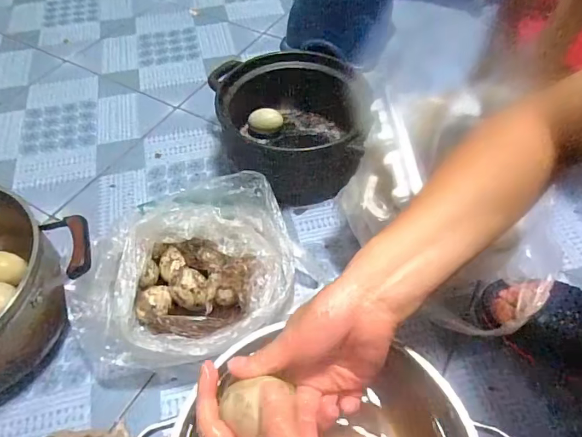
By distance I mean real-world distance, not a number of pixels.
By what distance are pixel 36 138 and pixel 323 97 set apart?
0.52m

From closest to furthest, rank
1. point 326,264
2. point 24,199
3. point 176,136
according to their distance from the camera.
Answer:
1. point 326,264
2. point 24,199
3. point 176,136

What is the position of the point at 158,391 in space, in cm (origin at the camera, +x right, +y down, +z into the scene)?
(-16.0, 20.8, 52.8)

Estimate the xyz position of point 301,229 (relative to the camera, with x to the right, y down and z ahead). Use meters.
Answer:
(0.015, 0.016, 0.666)

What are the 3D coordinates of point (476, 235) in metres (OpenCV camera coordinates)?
(0.142, 0.013, 0.334)

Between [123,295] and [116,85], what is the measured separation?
54.2 centimetres

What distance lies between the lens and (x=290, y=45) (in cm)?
97.9

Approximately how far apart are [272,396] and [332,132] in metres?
0.56

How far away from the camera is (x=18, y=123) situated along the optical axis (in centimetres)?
80.7

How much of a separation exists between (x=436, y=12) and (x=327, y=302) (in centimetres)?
95.6

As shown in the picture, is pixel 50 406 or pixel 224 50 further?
pixel 224 50

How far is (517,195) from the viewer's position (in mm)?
344

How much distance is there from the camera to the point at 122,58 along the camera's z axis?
933 millimetres

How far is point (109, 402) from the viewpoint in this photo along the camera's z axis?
522mm

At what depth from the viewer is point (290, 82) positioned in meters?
0.76

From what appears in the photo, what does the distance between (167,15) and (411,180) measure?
0.80 meters

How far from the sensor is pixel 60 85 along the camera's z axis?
2.858 ft

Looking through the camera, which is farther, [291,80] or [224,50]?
[224,50]

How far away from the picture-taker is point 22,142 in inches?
30.81

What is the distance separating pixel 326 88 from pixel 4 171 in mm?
572

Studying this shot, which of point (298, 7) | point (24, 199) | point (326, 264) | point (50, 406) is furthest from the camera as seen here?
point (298, 7)

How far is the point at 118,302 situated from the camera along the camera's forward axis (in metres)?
0.49

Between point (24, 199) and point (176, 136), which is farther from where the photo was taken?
point (176, 136)
